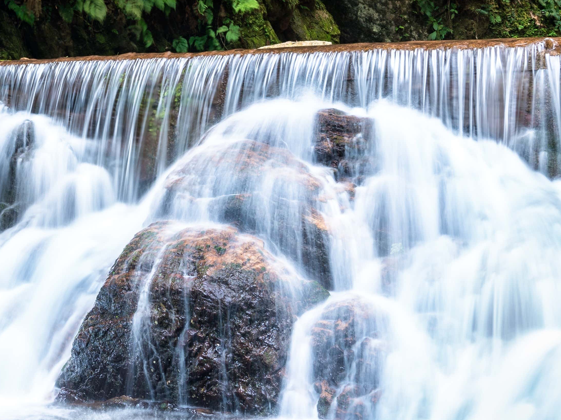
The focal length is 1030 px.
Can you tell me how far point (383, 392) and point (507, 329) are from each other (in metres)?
0.87

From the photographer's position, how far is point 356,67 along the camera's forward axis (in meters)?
8.70

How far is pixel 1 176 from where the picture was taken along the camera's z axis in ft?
27.1

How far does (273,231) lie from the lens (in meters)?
6.93

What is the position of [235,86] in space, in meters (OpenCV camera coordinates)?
(-0.40, -1.04, 8.76)

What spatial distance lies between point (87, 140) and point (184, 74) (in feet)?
3.36

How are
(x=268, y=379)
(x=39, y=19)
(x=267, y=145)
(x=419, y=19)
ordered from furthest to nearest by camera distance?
(x=419, y=19) → (x=39, y=19) → (x=267, y=145) → (x=268, y=379)

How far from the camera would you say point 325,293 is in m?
6.42

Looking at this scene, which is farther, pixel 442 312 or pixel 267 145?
pixel 267 145

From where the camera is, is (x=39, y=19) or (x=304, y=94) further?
(x=39, y=19)

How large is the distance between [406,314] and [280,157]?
1.80m

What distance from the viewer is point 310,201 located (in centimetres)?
714

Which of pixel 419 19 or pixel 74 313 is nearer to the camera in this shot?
pixel 74 313

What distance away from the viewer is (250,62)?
892cm

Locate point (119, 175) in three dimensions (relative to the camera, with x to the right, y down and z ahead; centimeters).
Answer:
(-134, -29, 846)

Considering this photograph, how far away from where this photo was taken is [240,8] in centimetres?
1250

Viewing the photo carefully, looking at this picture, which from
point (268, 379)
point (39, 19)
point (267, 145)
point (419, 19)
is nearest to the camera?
point (268, 379)

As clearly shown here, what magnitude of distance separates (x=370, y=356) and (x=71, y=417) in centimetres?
175

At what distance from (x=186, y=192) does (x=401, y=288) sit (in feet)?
5.87

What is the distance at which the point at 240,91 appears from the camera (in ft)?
28.7

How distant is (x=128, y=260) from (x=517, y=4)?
406 inches

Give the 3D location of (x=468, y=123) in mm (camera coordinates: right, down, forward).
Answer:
(1409, -667, 8373)

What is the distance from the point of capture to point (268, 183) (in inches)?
286
